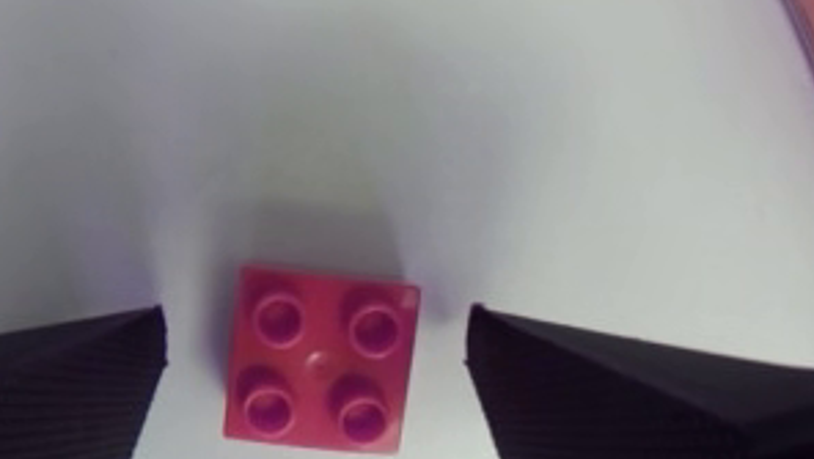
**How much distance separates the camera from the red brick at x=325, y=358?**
10.4 cm

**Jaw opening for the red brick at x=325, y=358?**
3.2 cm

